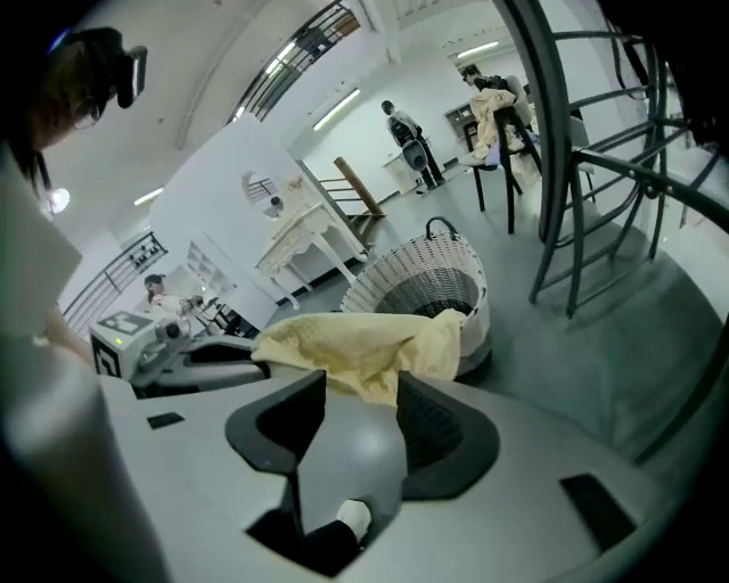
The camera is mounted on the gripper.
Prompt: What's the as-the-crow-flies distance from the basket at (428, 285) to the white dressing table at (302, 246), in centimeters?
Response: 115.6 cm

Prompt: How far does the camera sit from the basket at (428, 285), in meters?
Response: 0.650 m

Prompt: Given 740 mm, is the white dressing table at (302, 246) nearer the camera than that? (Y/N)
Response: N

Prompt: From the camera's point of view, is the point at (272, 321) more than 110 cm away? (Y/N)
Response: Y

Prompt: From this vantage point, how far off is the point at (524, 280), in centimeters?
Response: 58.1 cm

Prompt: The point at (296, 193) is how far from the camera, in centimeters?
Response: 148.2 cm

